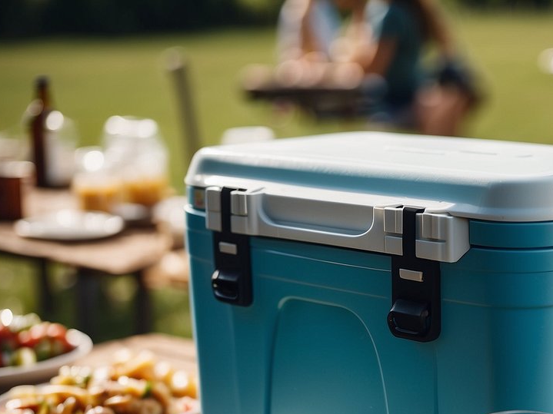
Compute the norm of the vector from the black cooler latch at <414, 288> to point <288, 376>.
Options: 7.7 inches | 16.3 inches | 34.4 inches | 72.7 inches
7.7 inches
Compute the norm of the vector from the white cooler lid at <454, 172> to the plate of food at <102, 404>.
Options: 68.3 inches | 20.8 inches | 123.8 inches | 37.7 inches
20.8 inches
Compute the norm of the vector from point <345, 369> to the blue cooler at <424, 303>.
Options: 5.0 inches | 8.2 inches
5.0 inches
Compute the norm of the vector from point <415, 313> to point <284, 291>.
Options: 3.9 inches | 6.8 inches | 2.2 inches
6.8 inches
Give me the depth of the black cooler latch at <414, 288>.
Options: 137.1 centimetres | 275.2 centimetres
137.1 centimetres
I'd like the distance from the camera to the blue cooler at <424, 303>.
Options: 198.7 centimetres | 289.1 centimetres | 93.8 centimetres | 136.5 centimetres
136.5 centimetres
